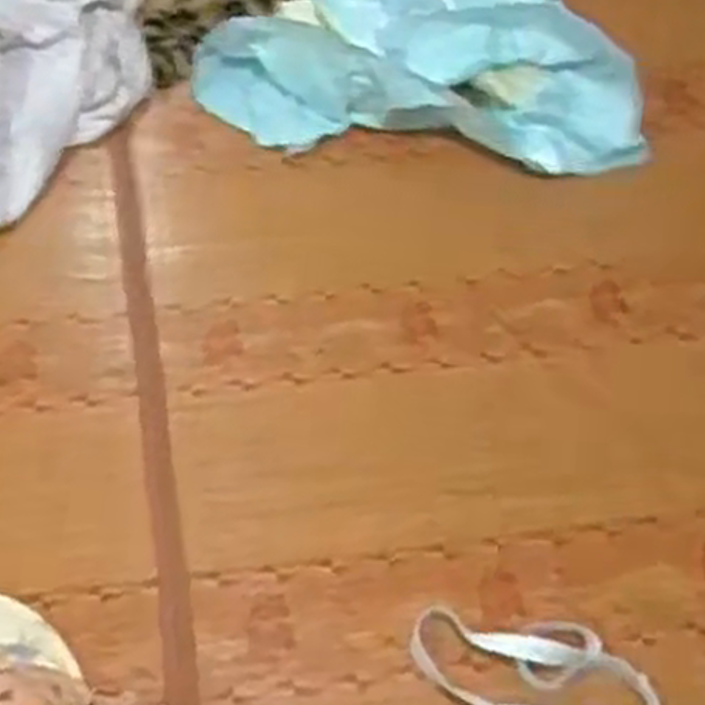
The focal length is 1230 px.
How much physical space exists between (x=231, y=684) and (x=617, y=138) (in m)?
0.740

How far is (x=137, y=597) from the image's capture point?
3.416 feet

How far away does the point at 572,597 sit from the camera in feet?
3.619

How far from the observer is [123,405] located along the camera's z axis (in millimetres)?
1145

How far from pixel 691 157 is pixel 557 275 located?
293 millimetres

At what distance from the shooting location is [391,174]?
1347mm

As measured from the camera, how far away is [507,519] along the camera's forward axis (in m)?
1.143

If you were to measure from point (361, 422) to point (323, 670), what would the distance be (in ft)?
0.826

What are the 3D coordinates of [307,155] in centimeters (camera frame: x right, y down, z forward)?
(-5.1, -22.2, 136.2)

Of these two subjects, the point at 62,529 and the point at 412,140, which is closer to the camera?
the point at 62,529

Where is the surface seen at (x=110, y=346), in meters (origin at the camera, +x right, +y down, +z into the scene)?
(-0.236, -0.007, 1.188)

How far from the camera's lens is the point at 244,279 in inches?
49.66

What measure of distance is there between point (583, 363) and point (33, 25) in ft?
2.333

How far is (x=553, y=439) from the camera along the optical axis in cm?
120.2

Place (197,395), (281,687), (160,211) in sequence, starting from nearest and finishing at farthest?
(281,687) < (197,395) < (160,211)

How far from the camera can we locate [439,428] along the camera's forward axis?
3.921ft

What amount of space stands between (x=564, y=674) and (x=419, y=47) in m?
0.697

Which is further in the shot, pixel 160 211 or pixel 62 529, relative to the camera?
pixel 160 211

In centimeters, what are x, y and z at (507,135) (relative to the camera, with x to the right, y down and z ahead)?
(17.4, -24.5, 137.7)

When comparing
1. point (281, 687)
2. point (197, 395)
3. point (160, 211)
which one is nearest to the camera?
point (281, 687)

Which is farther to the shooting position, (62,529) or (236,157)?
(236,157)

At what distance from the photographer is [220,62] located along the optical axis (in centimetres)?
140.8

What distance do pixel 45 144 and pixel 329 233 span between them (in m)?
0.333
